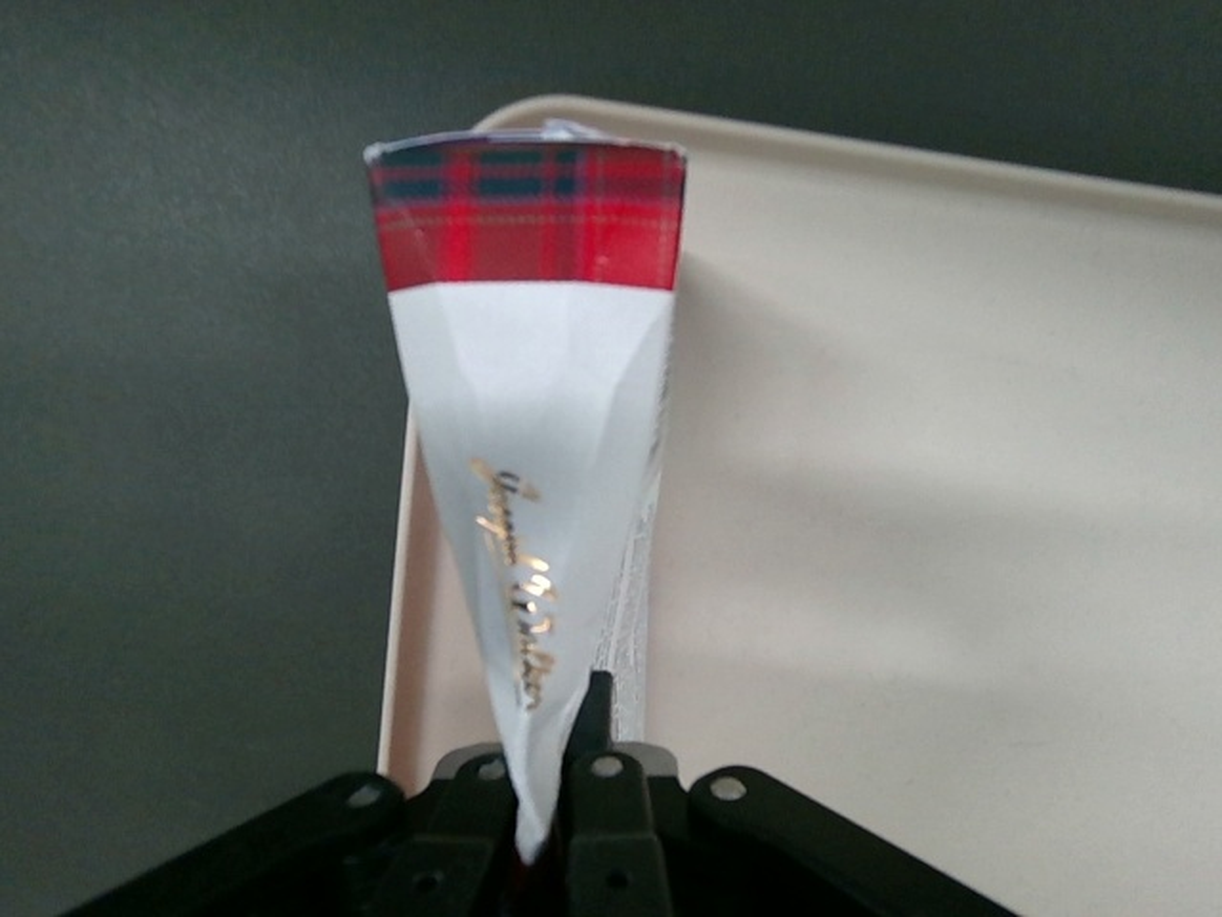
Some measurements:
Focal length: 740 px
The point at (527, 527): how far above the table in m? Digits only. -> 0.115
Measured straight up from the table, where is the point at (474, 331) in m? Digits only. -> 0.113
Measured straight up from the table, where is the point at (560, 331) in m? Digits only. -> 0.114
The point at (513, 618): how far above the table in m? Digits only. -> 0.116
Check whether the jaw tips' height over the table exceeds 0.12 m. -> no
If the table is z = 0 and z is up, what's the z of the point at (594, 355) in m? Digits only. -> 0.114
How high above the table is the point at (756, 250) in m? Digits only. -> 0.000
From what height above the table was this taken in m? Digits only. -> 0.206
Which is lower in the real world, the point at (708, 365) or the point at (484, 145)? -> point at (708, 365)
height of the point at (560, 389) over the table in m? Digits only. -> 0.114
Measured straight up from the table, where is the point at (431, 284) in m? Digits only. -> 0.112
